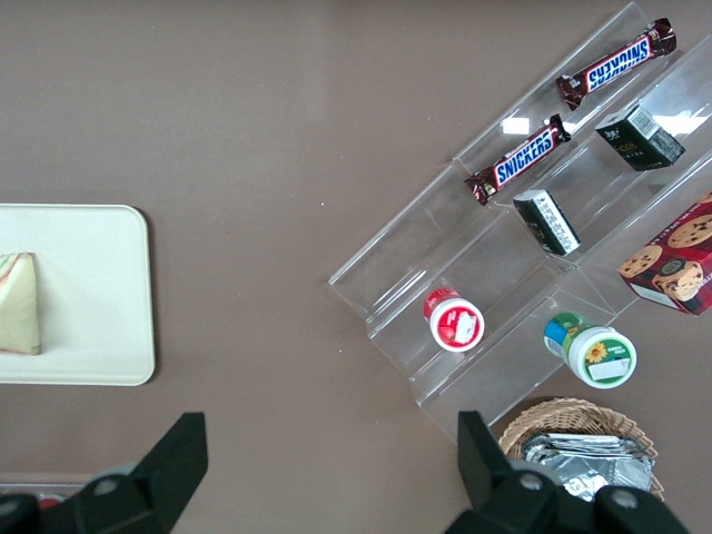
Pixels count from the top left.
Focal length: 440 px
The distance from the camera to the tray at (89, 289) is 62 cm.
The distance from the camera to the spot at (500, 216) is 57 cm.
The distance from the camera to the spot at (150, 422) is 65 cm.
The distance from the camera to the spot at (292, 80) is 57 cm.
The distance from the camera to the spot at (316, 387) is 63 cm.
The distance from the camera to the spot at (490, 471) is 11 cm.
